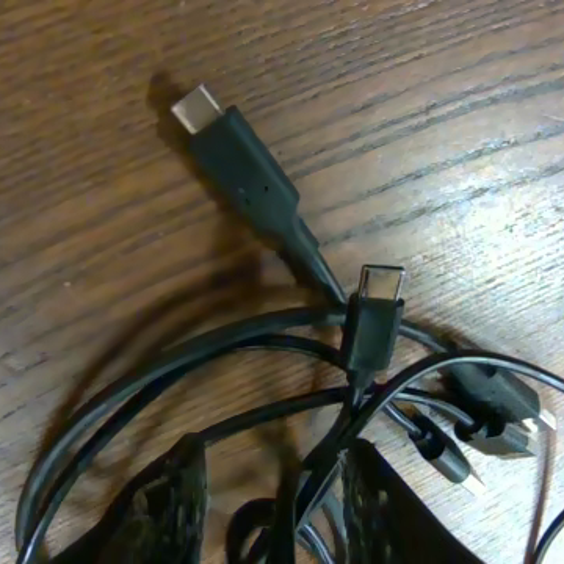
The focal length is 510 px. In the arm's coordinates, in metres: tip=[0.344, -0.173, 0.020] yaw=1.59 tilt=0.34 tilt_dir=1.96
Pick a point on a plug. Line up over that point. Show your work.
Plug: pixel (240, 157)
Spot straight below the gripper: (241, 378)
Error right in the picture ≈ -0.001 m
Error up in the picture ≈ 0.054 m
Picture right, in the arm's axes = (cos(yaw), sin(yaw)) = (cos(1.59), sin(1.59)) = (-0.019, 1.000)
Picture up, in the arm's axes = (-sin(yaw), cos(yaw)) = (-1.000, -0.019)
Move = error right × picture right + error up × picture up = -0.001 × (-0.019, 1.000) + 0.054 × (-1.000, -0.019) = (-0.054, -0.002) m
New position = tip + move = (0.344, -0.173) + (-0.054, -0.002) = (0.290, -0.175) m
Length of the move = √((-0.054)² + (-0.002)²) = 0.054 m
Lined up before moving (within 0.02 m)? 0.054 ≥ 0.02, so no
